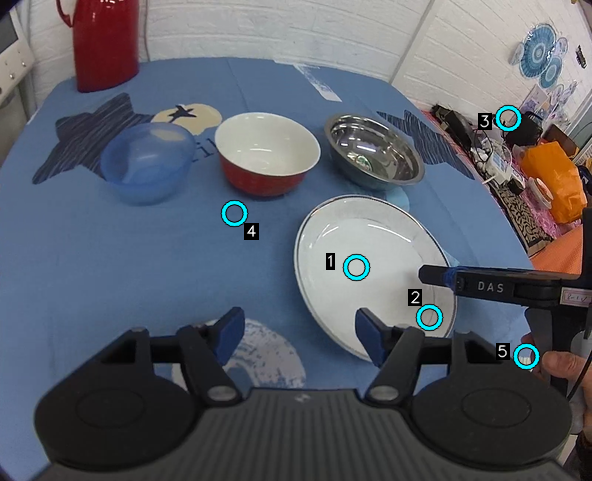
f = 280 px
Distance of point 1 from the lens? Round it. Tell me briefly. 27 centimetres, roughly.
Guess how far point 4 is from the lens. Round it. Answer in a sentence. The camera is 27 centimetres from point 4.
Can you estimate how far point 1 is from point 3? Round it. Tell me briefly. About 138 centimetres apart.
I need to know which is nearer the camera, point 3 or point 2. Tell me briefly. Should be point 2.
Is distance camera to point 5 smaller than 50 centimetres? Yep.
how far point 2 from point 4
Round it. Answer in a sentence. They're about 22 centimetres apart.
